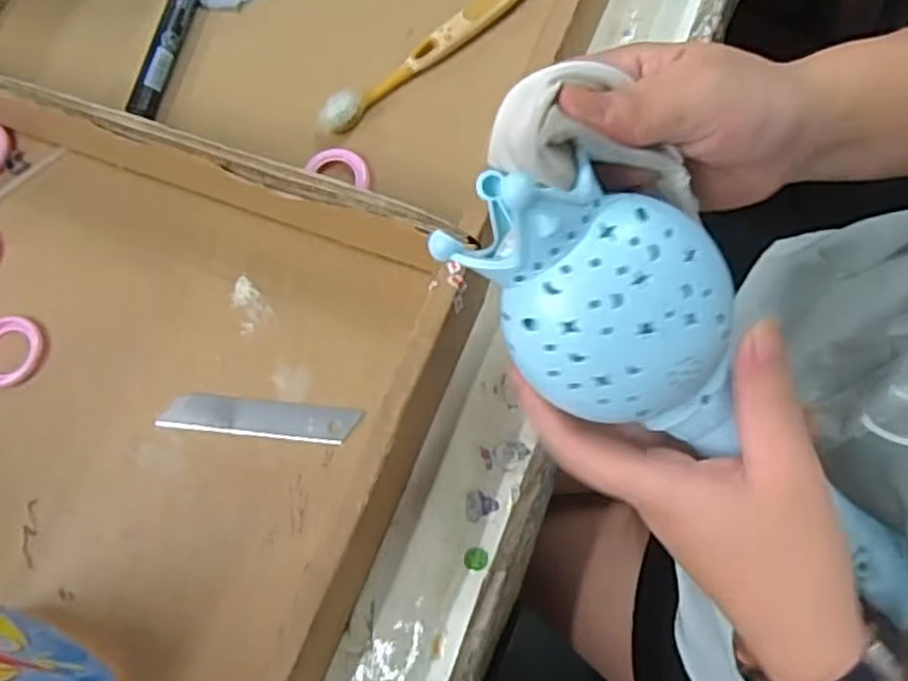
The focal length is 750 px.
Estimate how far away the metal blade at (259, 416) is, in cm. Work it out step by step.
Edges: (166, 408), (354, 427)
Physical span ≈ 9.3 cm
Span in pixels = √((354 − 166)² + (427 − 408)²) = 189 px
Distance = focal length × physical span / span in pixels = 750 × 9.3 / 189 = 36.9 cm
